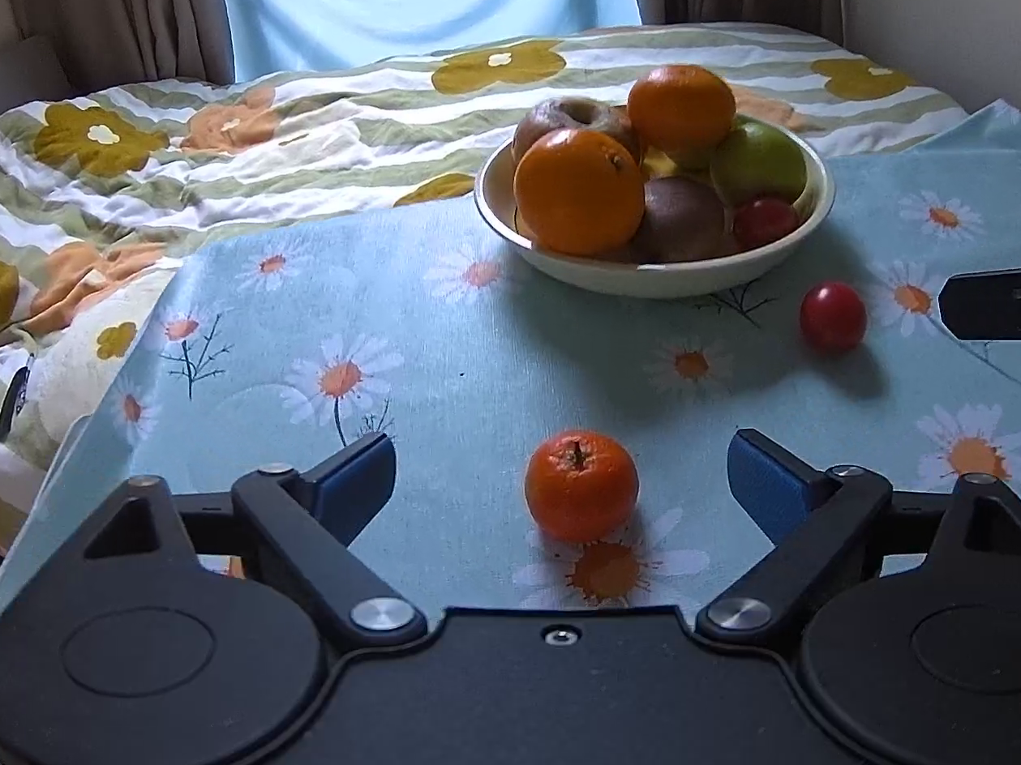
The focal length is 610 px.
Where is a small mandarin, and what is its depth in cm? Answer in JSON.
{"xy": [581, 485], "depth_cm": 18.3}
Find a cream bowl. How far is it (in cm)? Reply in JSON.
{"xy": [653, 281], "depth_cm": 26.0}
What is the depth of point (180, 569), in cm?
6.2
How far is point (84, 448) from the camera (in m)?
0.203
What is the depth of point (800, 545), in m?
0.076
